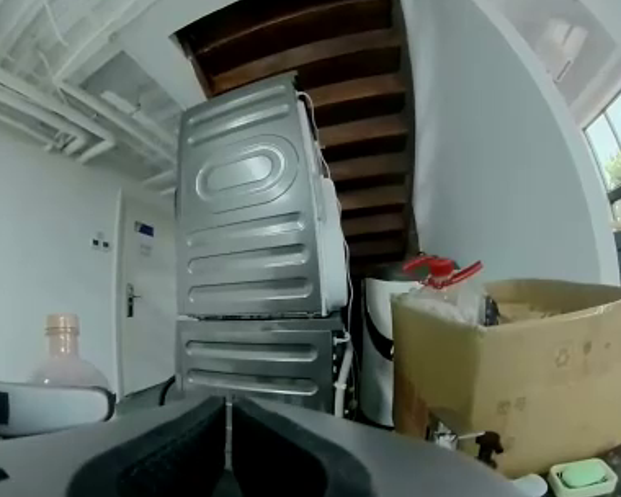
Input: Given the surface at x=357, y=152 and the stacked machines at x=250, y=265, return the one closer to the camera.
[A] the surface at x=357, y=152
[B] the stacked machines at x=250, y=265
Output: B
